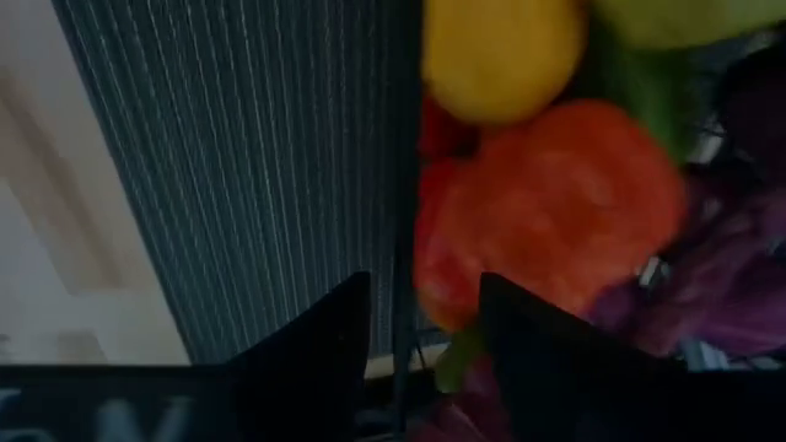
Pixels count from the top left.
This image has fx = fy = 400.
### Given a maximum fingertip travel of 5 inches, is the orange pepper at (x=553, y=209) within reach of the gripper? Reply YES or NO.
YES.

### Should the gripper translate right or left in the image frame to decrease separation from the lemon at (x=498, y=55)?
Right.

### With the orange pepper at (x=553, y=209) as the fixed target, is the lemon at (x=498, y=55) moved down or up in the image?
Down.

